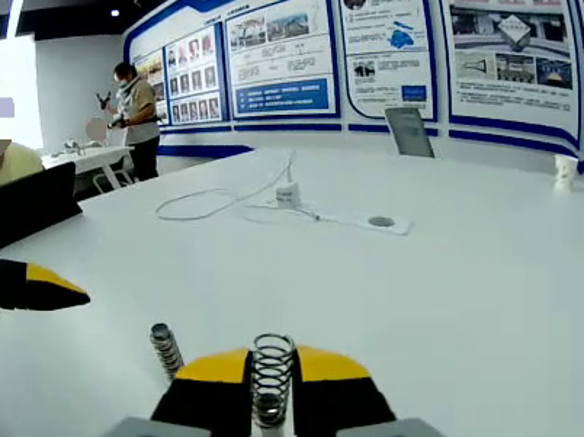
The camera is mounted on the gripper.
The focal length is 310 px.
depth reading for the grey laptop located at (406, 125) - 125.3 cm
